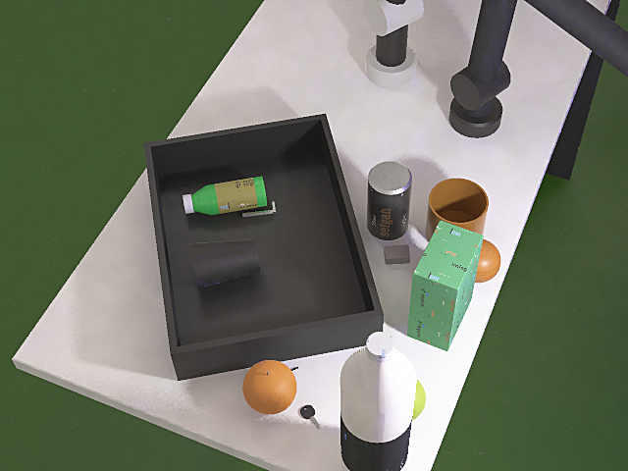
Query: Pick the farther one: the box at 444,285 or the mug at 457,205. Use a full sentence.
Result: As for the box at 444,285 and the mug at 457,205, the farther away is the mug.
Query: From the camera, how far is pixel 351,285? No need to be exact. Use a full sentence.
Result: From where the picture was taken, pixel 351,285 is about 5 feet away.
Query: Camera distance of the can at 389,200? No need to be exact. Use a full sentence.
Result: The can at 389,200 has a depth from the camera of 5 feet.
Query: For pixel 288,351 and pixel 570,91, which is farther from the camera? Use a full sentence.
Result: Between pixel 288,351 and pixel 570,91, the one lying at greater depth is pixel 570,91.
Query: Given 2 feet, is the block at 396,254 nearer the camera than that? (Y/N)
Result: N.
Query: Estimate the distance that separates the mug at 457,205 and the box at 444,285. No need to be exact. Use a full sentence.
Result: The actual distance between the mug at 457,205 and the box at 444,285 is close to 1 foot.
